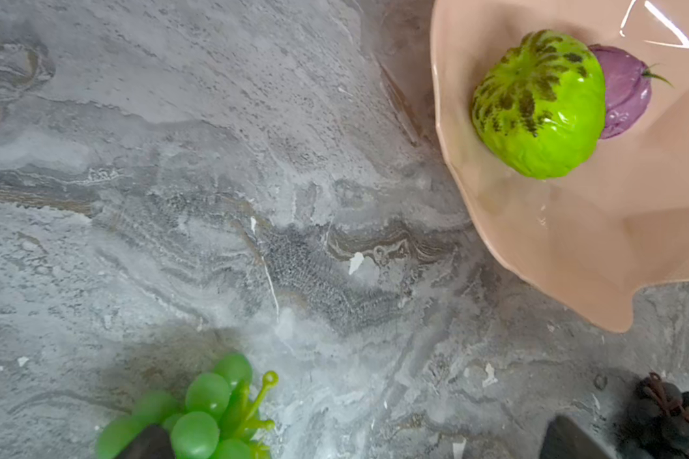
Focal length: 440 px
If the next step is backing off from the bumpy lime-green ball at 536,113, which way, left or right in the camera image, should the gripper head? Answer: left
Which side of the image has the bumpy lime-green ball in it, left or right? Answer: right
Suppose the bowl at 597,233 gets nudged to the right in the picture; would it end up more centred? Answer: no
